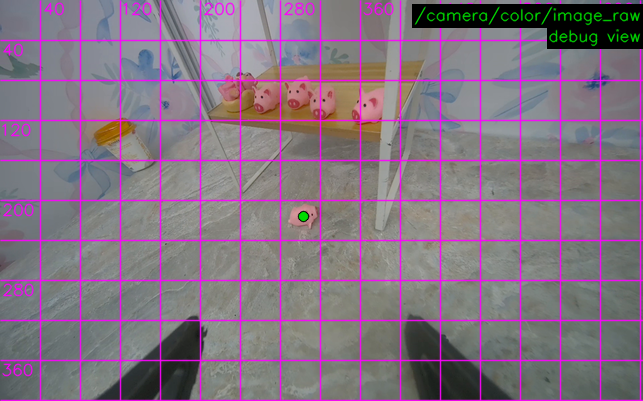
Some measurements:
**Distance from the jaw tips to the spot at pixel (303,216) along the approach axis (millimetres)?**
253 mm

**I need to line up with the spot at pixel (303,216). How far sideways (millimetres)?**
left by 9 mm

